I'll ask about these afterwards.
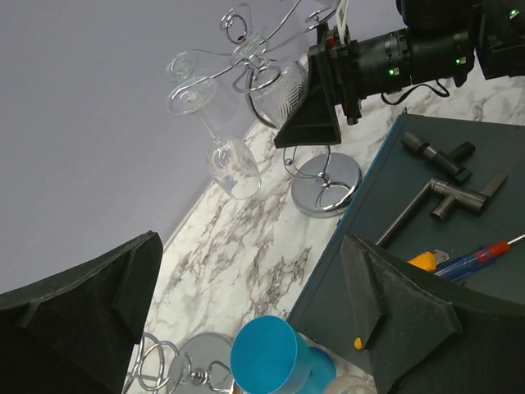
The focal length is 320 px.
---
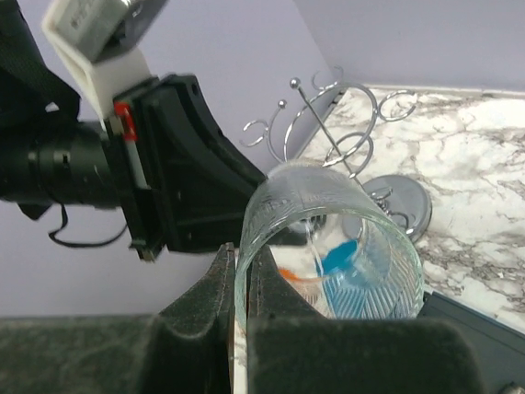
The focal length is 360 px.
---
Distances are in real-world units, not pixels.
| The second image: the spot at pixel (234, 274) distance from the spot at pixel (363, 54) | 0.779 m |
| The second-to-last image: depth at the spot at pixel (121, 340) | 0.111 m |
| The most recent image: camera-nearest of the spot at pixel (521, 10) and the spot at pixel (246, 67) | the spot at pixel (521, 10) |
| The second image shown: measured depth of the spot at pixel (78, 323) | 0.034 m |
